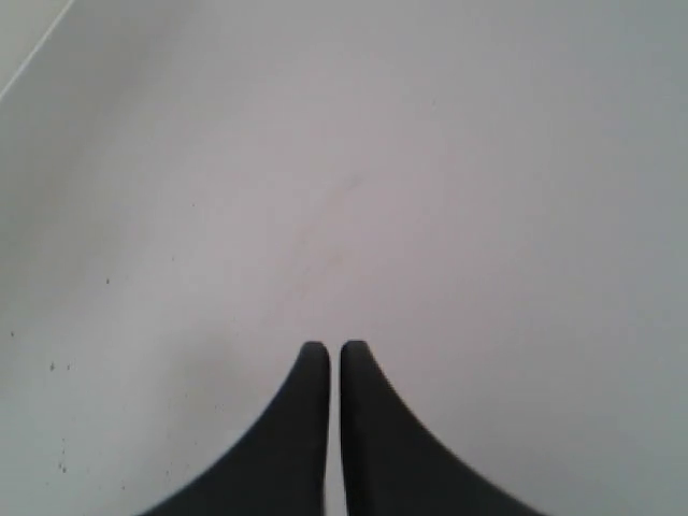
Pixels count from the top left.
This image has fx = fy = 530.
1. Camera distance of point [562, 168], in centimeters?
32.6 centimeters, roughly.
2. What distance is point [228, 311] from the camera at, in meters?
That's 0.350 meters.
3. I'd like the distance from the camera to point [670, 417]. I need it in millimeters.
Its depth is about 250 millimeters.
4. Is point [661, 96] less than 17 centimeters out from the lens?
nope
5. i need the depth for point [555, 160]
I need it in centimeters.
Estimated at 33.0 centimeters.
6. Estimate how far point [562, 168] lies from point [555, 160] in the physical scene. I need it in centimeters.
It's about 0.7 centimeters.
